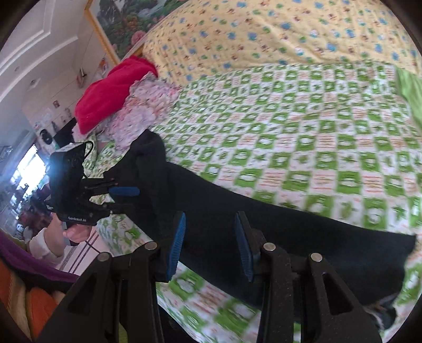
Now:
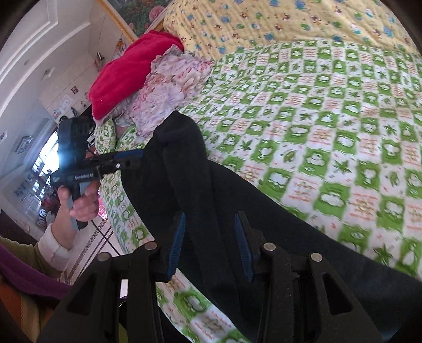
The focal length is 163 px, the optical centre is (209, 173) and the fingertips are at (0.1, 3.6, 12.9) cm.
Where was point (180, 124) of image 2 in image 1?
[150, 139]
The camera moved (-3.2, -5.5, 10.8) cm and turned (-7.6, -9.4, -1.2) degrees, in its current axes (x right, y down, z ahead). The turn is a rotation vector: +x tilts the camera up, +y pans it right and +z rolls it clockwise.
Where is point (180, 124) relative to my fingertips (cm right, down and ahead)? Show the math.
In image 1: (150, 139)
Lens distortion: small
Without the rotation = (150, 139) rotated by (7.6, 9.4, 1.2) degrees = (178, 117)
Shift in y = 117 - 124 = -7 px, too small to triangulate
Depth: about 32.6 cm
Right of the camera: about -6.1 cm
Down from the camera: about -10.3 cm
From the fingertips = (right, down, depth) - fingertips = (-6.1, -10.3, 32.6) - (0.1, 3.6, 12.9) = (-6.2, -13.9, 19.7) cm
Between the fingers? no
